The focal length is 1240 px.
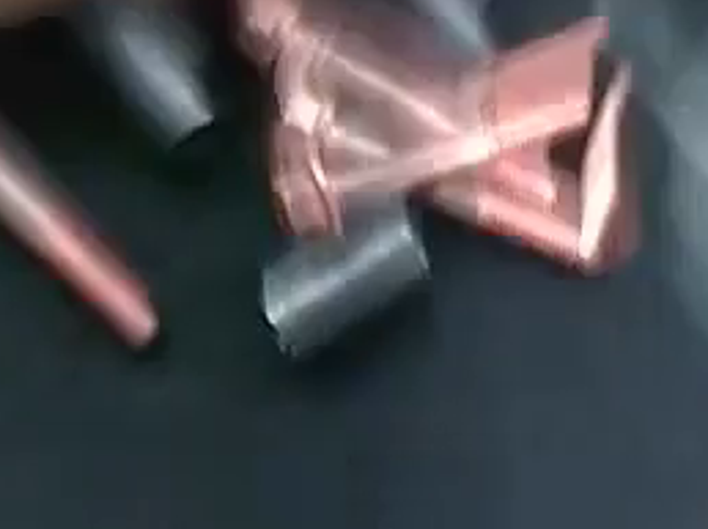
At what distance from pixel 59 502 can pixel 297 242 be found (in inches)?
2.76

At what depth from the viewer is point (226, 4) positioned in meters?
0.274

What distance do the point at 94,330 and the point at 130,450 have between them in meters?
0.025

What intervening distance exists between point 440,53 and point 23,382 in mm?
107

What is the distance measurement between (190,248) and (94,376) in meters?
0.033

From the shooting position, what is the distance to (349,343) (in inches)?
10.36

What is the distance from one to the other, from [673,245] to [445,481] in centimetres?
7.4

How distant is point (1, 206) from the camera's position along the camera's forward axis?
25.3 cm

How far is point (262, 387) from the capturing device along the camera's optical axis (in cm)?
25.9

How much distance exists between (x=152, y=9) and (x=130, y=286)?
0.181 feet

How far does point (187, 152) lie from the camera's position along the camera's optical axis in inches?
10.54

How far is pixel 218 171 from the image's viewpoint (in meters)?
0.268

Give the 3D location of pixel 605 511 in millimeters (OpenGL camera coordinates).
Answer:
(54, -53, -262)

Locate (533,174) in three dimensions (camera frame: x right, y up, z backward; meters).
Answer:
(0.037, 0.019, -0.260)

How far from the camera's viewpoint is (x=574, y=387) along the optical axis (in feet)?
0.873

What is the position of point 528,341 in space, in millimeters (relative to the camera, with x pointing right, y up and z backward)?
(37, -16, -267)

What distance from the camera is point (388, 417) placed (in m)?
0.261

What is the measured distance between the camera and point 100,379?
0.256m
